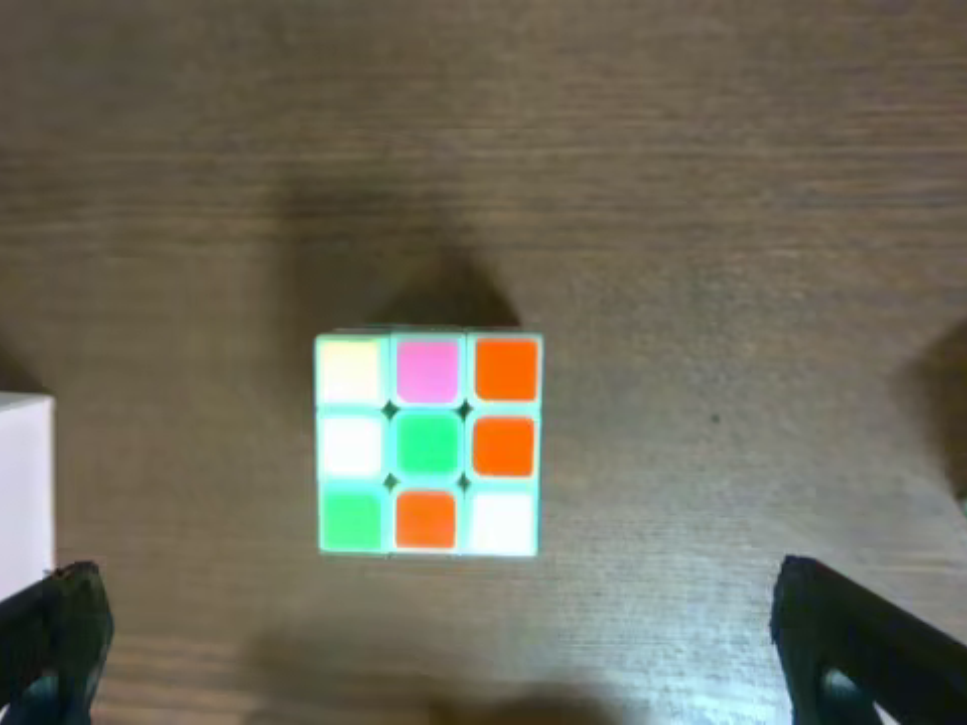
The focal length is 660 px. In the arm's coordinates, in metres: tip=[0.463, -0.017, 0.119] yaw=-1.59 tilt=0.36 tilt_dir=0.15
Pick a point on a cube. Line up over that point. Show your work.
Cube: pixel (426, 391)
Where the gripper would land: (441, 480)
Offset right in the image ~ -0.003 m
Offset up in the image ~ 0.023 m
Image right, in the arm's axes = (cos(yaw), sin(yaw)) = (cos(-1.59), sin(-1.59)) = (-0.019, -1.000)
Image up, in the arm's axes = (-sin(yaw), cos(yaw)) = (1.000, -0.019)
Move = offset right * image right + offset up * image up = -0.003 * (-0.019, -1.000) + 0.023 * (1.000, -0.019) = (0.023, 0.003) m
Goal = tip + move = (0.463, -0.017) + (0.023, 0.003) = (0.486, -0.014) m
Distance to move = sqrt(0.023**2 + 0.003**2) = 0.023 m
Lined up before moving (within 0.02 m)? 0.023 >= 0.02, so no
